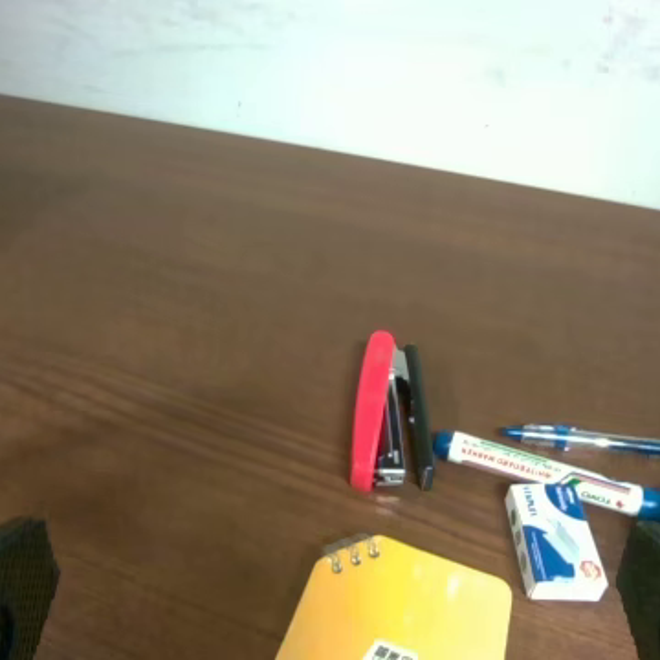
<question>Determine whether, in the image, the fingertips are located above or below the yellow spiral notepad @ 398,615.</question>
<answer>In the image, the fingertips are above the yellow spiral notepad @ 398,615.</answer>
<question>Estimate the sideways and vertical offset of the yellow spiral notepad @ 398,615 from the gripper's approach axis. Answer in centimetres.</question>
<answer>You'd move 2.3cm right and 12.7cm down.</answer>
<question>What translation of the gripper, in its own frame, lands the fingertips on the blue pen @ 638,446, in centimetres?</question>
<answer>You'd move 15.9cm right, 11.8cm down and 19.1cm forward.</answer>
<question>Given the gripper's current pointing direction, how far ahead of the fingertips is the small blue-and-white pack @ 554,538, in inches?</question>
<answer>5.0in ahead.</answer>
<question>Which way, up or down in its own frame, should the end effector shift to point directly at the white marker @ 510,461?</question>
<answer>Go down.</answer>
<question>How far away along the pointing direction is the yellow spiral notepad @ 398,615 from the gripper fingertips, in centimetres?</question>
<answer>Around 9.2cm to go.</answer>
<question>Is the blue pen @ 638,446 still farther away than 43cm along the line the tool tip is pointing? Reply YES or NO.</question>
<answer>NO.</answer>
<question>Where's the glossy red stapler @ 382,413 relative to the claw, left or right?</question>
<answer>Right, as far as I can tell.</answer>
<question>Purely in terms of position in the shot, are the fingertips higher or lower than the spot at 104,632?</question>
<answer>In the shot, the fingertips appear higher than the spot at 104,632.</answer>
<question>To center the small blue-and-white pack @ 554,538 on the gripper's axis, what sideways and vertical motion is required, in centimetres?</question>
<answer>Go 9.3cm right and 11.9cm down.</answer>
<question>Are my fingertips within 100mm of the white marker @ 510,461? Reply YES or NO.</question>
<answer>NO.</answer>
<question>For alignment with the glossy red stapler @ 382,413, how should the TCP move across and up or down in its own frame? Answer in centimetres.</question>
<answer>You'd move 2.1cm right and 9.7cm down.</answer>
